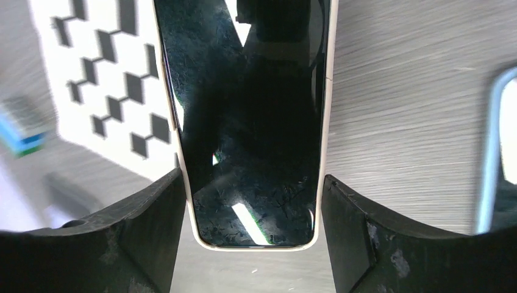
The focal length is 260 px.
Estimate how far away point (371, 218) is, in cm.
8.1
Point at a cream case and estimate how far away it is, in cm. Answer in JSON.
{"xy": [250, 122], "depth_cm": 12.7}
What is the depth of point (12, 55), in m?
0.369
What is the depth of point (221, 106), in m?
0.124
